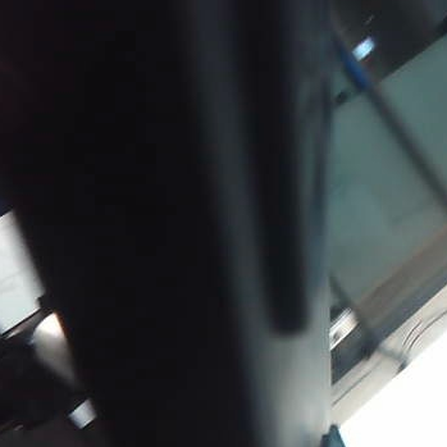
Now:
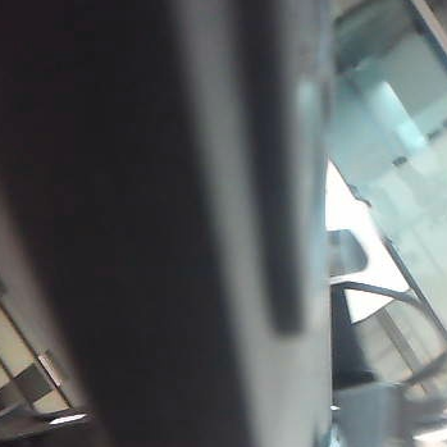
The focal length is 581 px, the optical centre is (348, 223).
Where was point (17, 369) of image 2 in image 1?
out of view
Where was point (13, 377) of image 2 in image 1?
out of view
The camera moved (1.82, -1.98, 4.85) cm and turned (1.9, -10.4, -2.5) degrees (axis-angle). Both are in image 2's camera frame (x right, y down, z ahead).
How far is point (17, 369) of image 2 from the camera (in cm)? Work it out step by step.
In image 1: out of view, so can't triangulate
Estimated depth: about 461.9 cm
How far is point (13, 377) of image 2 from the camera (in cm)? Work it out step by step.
In image 1: out of view, so can't triangulate
Estimated depth: about 463.0 cm
